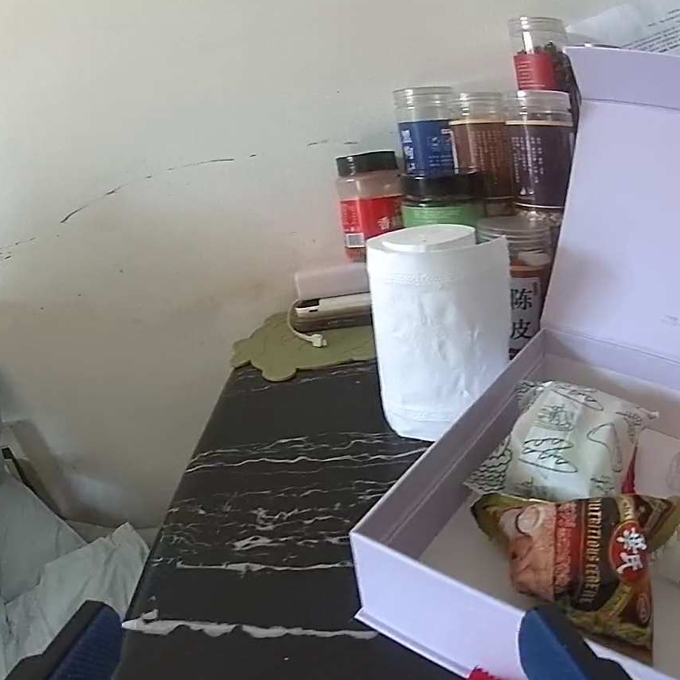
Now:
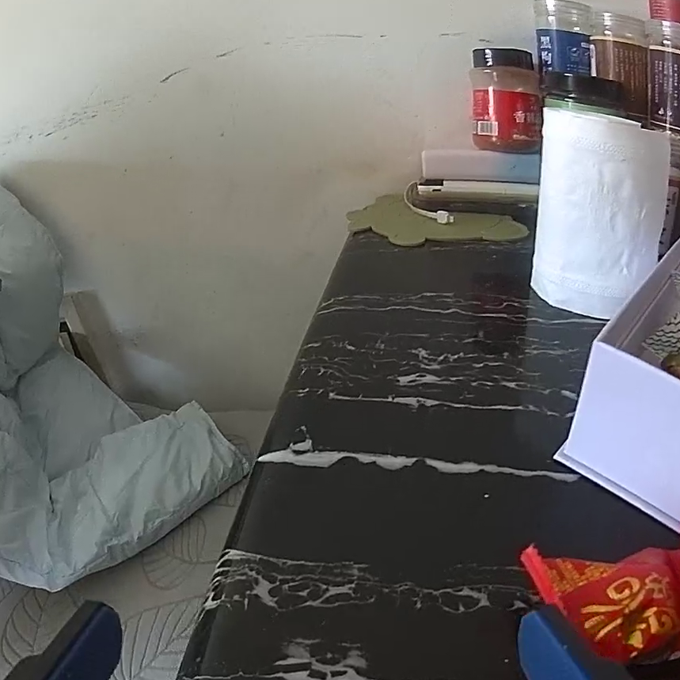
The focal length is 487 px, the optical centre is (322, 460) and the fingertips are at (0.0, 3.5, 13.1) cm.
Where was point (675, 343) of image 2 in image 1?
[497, 477]
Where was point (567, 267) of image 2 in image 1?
[407, 400]
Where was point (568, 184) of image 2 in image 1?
[393, 321]
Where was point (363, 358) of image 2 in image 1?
[210, 523]
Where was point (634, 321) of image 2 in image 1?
[439, 472]
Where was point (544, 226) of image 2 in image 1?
[382, 363]
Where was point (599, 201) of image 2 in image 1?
[424, 333]
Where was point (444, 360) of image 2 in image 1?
[279, 519]
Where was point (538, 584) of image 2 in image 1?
out of view
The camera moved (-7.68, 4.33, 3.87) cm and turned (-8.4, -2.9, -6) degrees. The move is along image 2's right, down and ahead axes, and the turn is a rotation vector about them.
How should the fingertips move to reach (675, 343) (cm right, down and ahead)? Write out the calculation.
Match in image 1: (497, 477)
Lens distortion: too large to triangulate
Depth ≈ 19.3 cm
Right of the camera ≈ 17.9 cm
Down from the camera ≈ -5.9 cm
From the fingertips = (right, down, depth) − fingertips = (17.9, -5.9, 19.3) − (0.0, 3.5, 13.1) = (17.9, -9.4, 6.2) cm
Would the fingertips close on that exact spot? no
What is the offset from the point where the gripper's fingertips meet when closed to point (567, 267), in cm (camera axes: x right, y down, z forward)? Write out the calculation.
Match in image 1: (407, 400)
Lens distortion: too large to triangulate
Depth ≈ 25.7 cm
Right of the camera ≈ 15.2 cm
Down from the camera ≈ -12.0 cm
From the fingertips = (right, down, depth) − fingertips = (15.2, -12.0, 25.7) − (0.0, 3.5, 13.1) = (15.2, -15.5, 12.6) cm
Would the fingertips close on that exact spot? no
